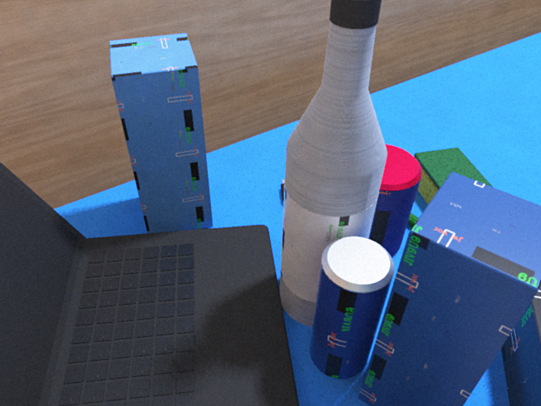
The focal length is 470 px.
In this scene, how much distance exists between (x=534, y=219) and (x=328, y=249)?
0.14 m

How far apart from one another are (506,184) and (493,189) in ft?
1.21

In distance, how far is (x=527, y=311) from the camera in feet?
1.31

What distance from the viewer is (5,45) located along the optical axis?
55.3cm

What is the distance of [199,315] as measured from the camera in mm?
450

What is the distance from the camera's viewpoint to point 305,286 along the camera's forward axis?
16.53 inches

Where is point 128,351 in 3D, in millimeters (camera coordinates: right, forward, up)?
(-127, 420, -133)

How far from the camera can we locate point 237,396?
1.290 feet

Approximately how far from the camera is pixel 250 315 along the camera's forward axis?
0.45 metres

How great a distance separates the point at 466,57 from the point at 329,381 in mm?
950

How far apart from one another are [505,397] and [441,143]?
376 millimetres

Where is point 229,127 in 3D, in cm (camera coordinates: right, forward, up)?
(-7.3, 82.6, 13.2)

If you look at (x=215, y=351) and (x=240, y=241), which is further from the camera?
(x=240, y=241)

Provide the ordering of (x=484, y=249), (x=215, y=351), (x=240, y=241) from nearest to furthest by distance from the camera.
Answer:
(x=484, y=249), (x=215, y=351), (x=240, y=241)

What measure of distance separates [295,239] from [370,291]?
0.278 feet

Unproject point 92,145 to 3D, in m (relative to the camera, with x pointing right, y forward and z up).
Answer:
(-0.265, 0.695, 0.086)

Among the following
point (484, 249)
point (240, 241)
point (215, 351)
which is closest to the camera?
point (484, 249)

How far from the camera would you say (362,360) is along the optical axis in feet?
1.32

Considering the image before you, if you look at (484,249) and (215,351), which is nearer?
(484,249)

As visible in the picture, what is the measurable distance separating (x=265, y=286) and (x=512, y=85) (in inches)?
24.02

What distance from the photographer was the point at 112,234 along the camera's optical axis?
0.54 meters

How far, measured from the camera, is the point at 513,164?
0.65m
